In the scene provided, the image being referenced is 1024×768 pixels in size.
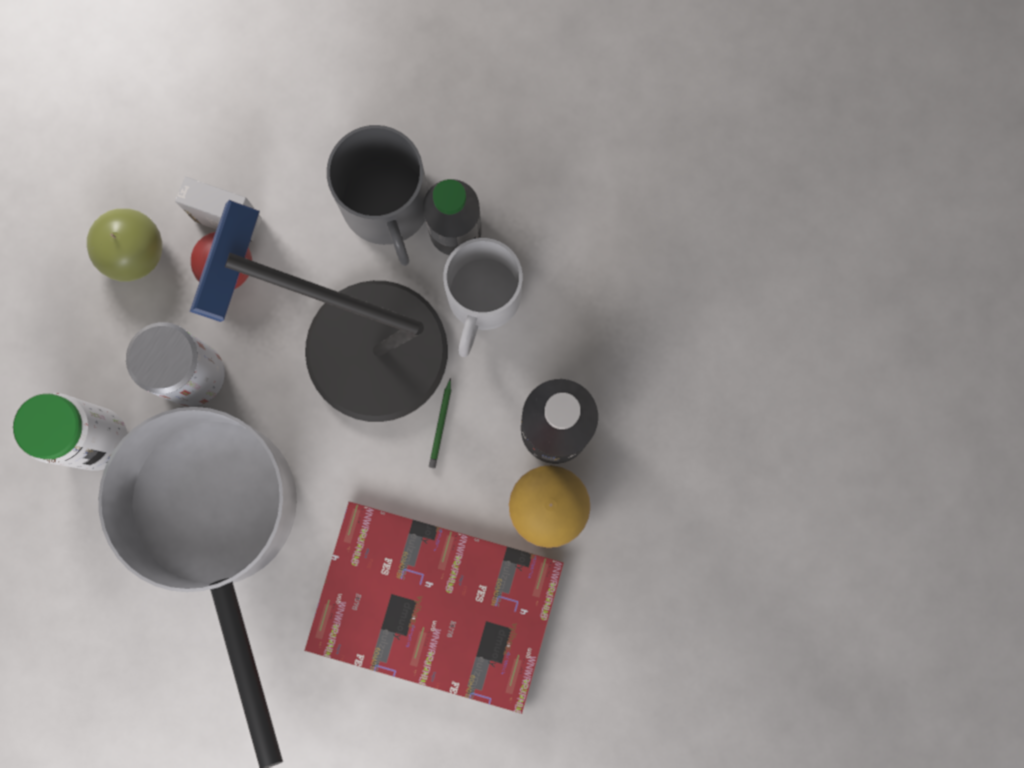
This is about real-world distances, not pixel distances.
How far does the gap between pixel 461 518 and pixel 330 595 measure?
0.148m

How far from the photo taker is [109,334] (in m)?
1.322

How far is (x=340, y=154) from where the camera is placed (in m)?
1.259

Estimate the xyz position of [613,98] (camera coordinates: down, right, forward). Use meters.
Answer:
(-0.294, 0.105, 1.352)

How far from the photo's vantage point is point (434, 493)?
130.3 cm

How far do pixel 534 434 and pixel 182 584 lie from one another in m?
0.369

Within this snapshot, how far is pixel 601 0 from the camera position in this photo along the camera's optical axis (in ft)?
4.478

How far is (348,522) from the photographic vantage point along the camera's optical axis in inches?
50.36

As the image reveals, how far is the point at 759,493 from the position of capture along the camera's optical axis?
4.277 feet

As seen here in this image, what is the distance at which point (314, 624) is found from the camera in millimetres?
1267

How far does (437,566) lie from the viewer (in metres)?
1.274

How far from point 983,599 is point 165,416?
2.660ft

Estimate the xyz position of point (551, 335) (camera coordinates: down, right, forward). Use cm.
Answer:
(-4.9, 4.0, 132.2)

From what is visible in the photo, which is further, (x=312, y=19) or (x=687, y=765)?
(x=312, y=19)

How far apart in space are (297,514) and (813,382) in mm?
532
